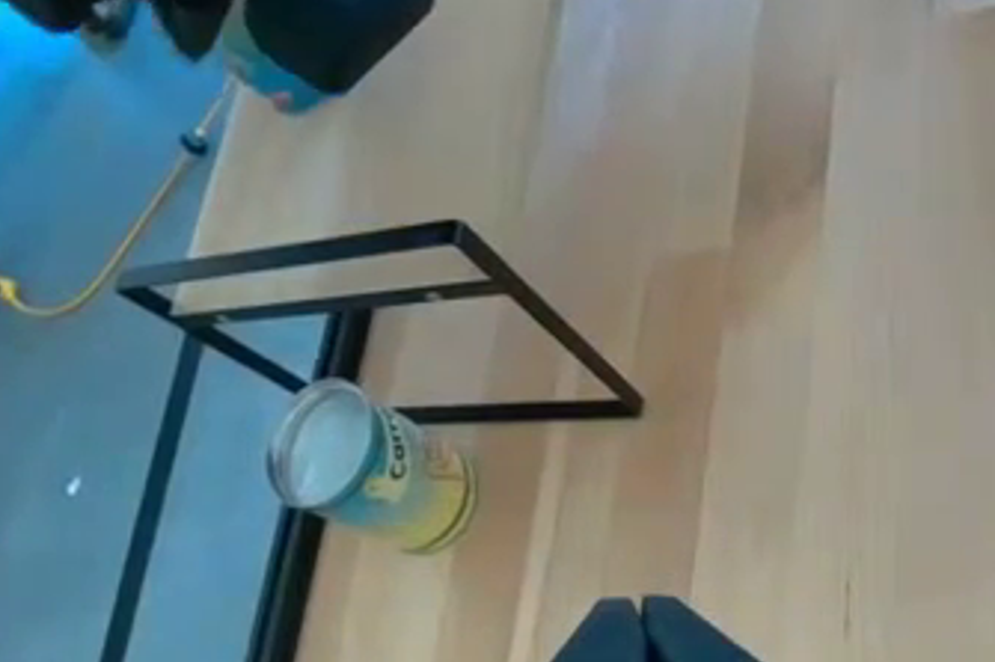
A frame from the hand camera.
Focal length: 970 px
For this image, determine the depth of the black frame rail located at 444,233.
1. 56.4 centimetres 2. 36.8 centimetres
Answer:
2
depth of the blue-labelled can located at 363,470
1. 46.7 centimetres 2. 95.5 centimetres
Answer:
1
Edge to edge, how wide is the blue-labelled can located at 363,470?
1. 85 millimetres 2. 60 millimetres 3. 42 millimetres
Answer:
2
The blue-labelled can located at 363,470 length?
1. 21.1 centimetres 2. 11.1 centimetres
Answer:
2
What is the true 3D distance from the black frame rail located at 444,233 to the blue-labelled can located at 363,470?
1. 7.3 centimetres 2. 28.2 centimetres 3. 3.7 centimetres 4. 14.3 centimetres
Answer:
4
